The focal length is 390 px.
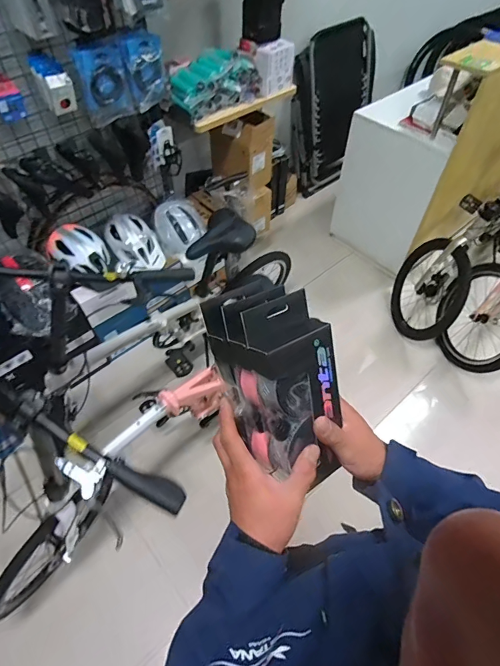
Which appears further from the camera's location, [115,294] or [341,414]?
[115,294]

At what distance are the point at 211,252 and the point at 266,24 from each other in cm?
102.6

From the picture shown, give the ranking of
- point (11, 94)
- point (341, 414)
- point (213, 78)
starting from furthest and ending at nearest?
point (213, 78)
point (11, 94)
point (341, 414)

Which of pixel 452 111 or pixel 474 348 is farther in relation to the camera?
pixel 474 348

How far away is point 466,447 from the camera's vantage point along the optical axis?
183.4 centimetres

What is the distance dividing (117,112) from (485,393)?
74.96 inches

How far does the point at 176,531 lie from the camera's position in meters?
1.504

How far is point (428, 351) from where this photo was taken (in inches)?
72.90

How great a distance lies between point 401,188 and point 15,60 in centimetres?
158.5

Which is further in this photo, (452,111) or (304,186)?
(304,186)

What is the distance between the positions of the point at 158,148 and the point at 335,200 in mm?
1075

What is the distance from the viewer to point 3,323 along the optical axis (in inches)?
55.19

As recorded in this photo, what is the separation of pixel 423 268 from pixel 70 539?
1768 mm

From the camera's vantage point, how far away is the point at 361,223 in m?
2.151

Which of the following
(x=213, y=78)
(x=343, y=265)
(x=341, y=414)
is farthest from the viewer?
(x=343, y=265)

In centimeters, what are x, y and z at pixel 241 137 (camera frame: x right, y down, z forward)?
(-3.8, -83.4, 164.7)

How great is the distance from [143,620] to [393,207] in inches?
93.43

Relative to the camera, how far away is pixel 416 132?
1630 millimetres

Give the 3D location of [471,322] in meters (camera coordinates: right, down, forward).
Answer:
(0.984, -0.049, 1.716)

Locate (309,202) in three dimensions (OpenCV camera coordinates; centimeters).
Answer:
(34.8, -76.1, 225.8)

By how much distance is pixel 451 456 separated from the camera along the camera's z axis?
185.9 centimetres

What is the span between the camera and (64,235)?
1442mm

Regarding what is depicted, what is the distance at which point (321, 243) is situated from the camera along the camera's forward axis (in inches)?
93.27
